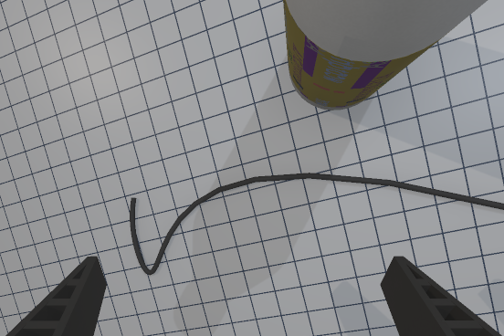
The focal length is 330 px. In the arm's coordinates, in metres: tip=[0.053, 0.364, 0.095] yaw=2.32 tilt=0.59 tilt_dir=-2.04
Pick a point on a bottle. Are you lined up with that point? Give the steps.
Bottle: at (366, 34)
Spot straight below the gripper: (270, 213)
Gap right in the picture ≈ 0.036 m
Gap up in the picture ≈ 0.077 m
Picture right, in the arm's axes = (cos(yaw), sin(yaw)) = (cos(2.32), sin(2.32)) = (-0.681, 0.732)
Picture up, in the arm's axes = (-sin(yaw), cos(yaw)) = (-0.732, -0.681)
Move = gap right × picture right + gap up × picture up = 0.036 × (-0.681, 0.732) + 0.077 × (-0.732, -0.681) = (-0.081, -0.026) m
New position = tip + move = (0.053, 0.364) + (-0.081, -0.026) = (-0.028, 0.338) m
Distance to move = √((-0.081)² + (-0.026)²) = 0.085 m
Lined up (within 0.02 m)? 0.085 ≥ 0.02, so no
